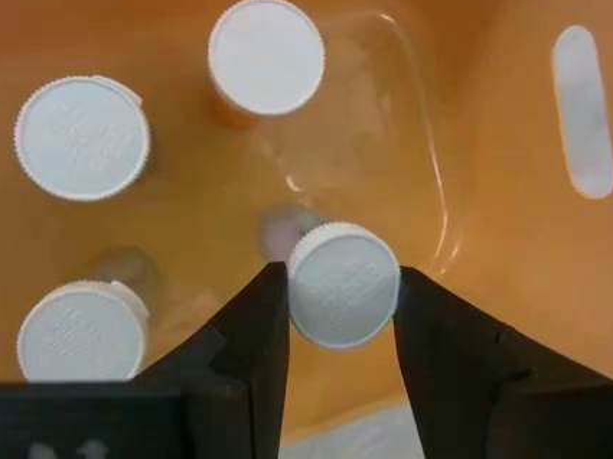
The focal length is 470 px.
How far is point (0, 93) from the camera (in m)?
0.148
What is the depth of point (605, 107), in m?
0.124
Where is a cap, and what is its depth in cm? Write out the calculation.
Pixel: (82, 136)
Edges: (15, 138), (149, 138)
Size in the image = 149 - 15 = 134 px
True size ≈ 2.8 cm
Depth = focal length × true size / size in the image = 470 × 2.8 / 134 = 9.8 cm
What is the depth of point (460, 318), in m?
0.077
